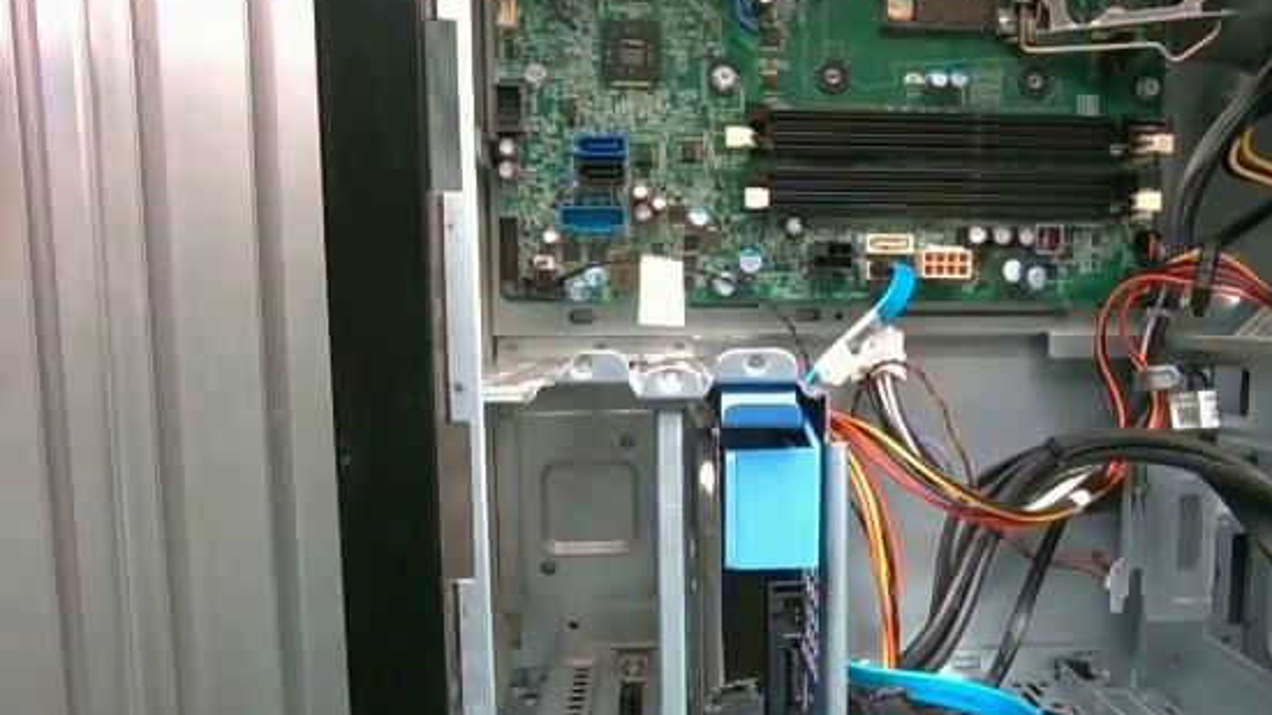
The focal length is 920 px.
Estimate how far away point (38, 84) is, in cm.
31.9
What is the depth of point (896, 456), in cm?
29.0
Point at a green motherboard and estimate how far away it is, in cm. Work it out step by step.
Pixel: (764, 84)
Edge pixels: (493, 71), (1162, 71)
Apparent size = 1162 - 493 = 669 px
Real size ≈ 24.3 cm
Distance = focal length * real size / apparent size = 920 * 24.3 / 669 = 33.4 cm
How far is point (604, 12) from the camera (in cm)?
31.8
